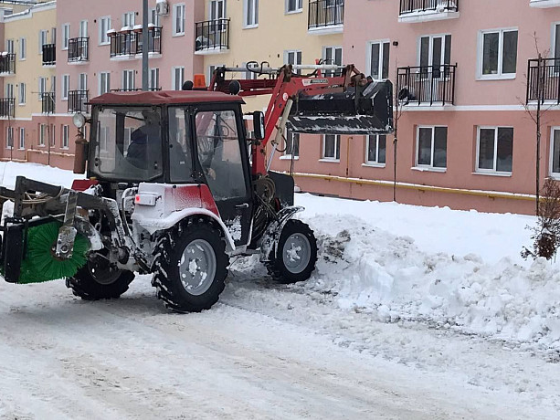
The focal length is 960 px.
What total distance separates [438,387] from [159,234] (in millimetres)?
4013

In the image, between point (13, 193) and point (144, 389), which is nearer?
point (144, 389)

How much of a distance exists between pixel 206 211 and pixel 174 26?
2980 cm

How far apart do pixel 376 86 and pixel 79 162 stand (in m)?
4.08

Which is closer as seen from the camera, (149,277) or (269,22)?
(149,277)

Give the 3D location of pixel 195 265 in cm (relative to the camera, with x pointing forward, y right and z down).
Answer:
(1068, -93, 61)

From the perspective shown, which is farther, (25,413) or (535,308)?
(535,308)

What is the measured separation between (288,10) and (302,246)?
21966mm

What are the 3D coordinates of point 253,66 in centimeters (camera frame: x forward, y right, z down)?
(1224, -34, -183)

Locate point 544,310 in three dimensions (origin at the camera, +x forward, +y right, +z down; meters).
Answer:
(9.45, 2.61, 0.99)

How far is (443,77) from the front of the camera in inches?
1048

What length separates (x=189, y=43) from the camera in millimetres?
38012

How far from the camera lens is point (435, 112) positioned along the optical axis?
27.1 m

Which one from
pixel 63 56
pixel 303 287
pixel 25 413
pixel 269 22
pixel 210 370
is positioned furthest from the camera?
pixel 63 56

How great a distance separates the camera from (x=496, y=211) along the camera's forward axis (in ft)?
80.7

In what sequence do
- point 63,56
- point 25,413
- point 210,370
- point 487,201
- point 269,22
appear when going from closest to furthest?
point 25,413 → point 210,370 → point 487,201 → point 269,22 → point 63,56

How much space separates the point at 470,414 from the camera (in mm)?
6988

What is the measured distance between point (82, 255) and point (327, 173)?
70.6 ft

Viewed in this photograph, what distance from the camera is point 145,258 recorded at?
34.8ft

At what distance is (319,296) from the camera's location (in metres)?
11.4

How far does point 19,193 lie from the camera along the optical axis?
32.4 feet

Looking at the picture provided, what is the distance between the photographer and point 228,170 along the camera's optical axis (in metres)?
11.4

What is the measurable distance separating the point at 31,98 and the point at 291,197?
44395 millimetres
